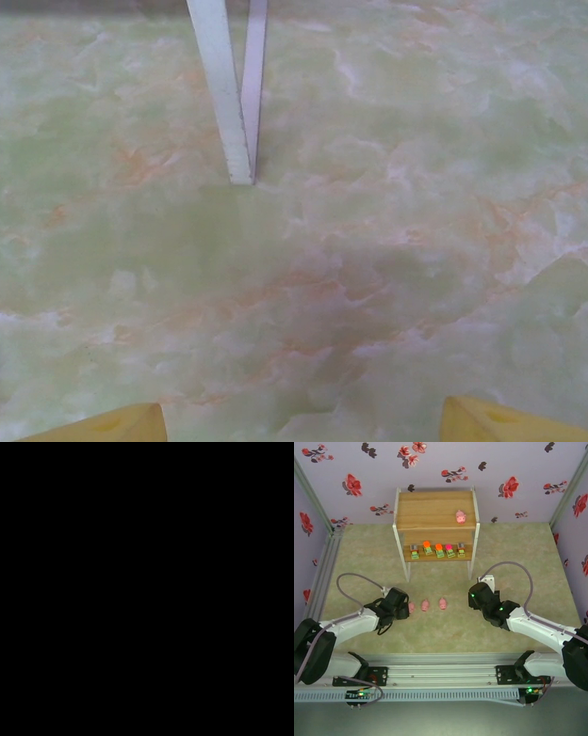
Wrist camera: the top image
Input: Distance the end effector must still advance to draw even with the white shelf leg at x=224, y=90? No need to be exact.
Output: Approx. 11 centimetres
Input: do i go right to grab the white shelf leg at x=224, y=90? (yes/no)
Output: No
